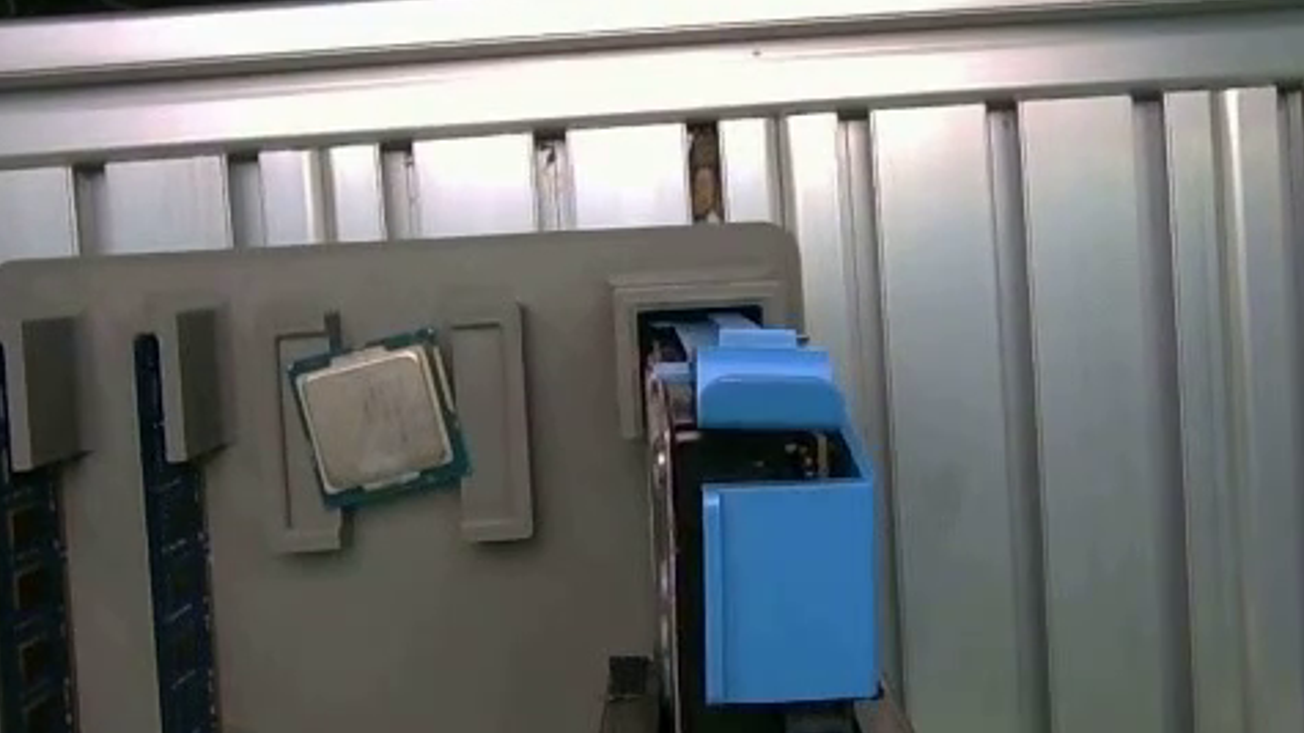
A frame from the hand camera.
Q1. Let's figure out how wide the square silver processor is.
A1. 3.3 cm

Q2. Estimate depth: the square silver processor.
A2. 26.3 cm

